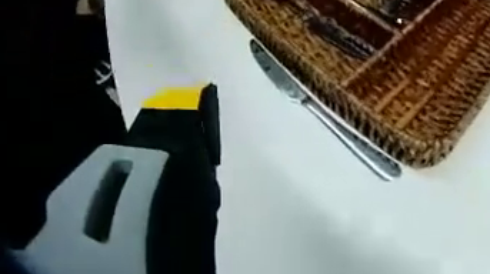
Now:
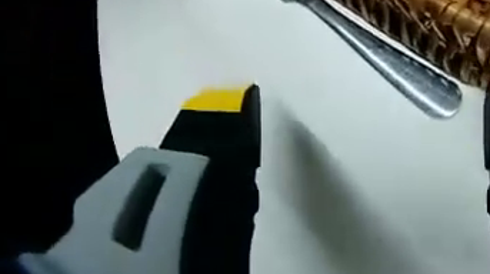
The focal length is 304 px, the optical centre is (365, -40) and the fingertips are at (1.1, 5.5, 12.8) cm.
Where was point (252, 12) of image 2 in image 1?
[264, 103]
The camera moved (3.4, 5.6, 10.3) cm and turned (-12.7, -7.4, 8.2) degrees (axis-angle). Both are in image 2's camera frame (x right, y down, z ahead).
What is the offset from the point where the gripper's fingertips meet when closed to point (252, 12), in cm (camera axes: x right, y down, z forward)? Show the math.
Same point in image 1: (264, 103)
Lens distortion: noticeable, but triangulation still works here
Corrected for the turn = (264, 103) rotated by (12.7, 7.4, -8.2) degrees = (326, 33)
Shift in x = 326 - 252 = 74 px
Pixels from centre = 326 - 365 = -39 px
Depth = (focal length * move right - pixels from centre * move ahead) / shift = (304 * 3.4 - (-39) * 10.3) / 74 = (1033.6 - (-401.7)) / 74 = 1435.3 / 74 = 19.4 cm
Right of the camera ≈ -7.6 cm
Down from the camera ≈ 3.5 cm
Offset = (right, down, depth) - fingertips = (-7.6, 3.5, 19.4) - (1.1, 5.5, 12.8) = (-8.7, -2.0, 6.6) cm
Is that point where the fingertips would close? no
